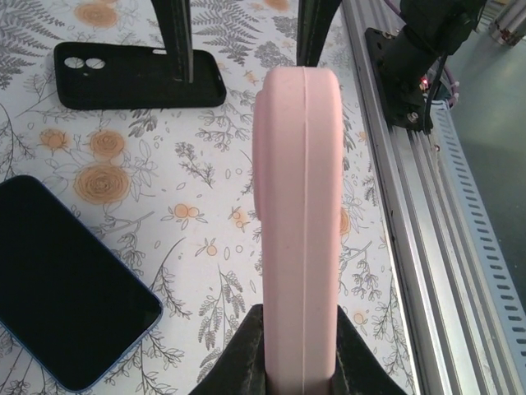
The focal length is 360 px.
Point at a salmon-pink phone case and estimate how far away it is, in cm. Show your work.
Pixel: (297, 137)
Edges: (262, 231), (338, 231)
Size in the image = 338 - 262 = 76 px
Actual size: about 1.2 cm
Distance from the camera = focal length * actual size / size in the image = 360 * 1.2 / 76 = 5.7 cm
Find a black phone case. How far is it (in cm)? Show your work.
Pixel: (132, 84)
Edges: (55, 76), (220, 76)
Size in the image = 220 - 55 = 165 px
Actual size: about 15.3 cm
Distance from the camera = focal length * actual size / size in the image = 360 * 15.3 / 165 = 33.4 cm
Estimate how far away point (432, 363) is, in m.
0.303
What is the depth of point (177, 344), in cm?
24.4
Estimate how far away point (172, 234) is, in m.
0.283
